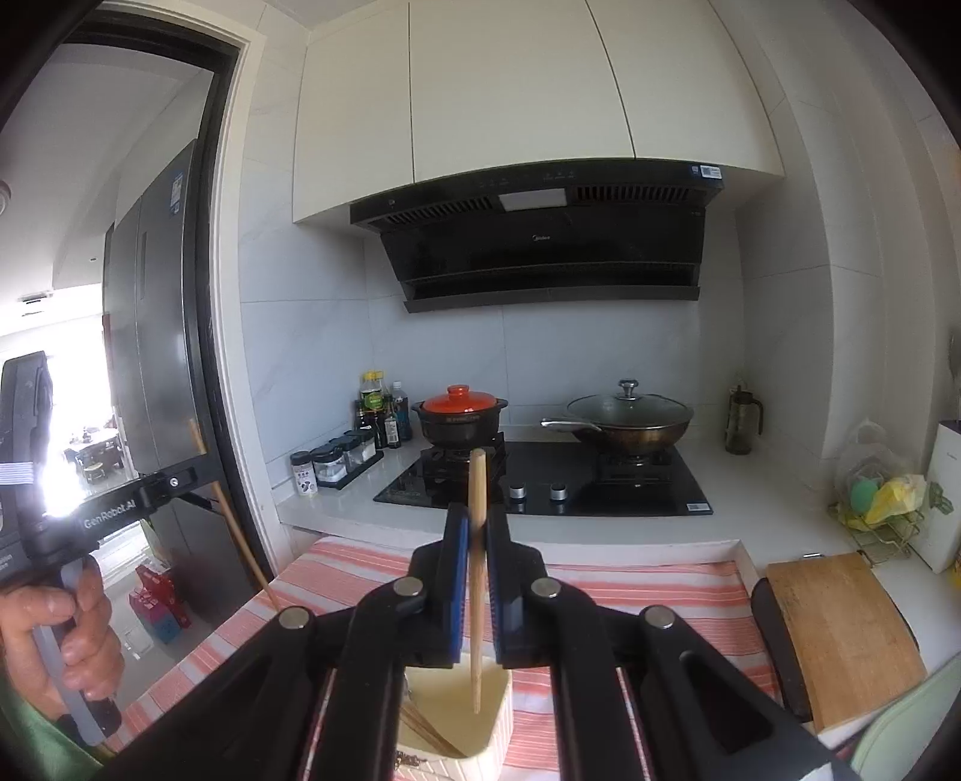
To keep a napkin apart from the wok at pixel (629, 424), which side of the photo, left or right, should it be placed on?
left

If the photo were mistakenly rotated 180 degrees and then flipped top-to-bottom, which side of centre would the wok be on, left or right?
left

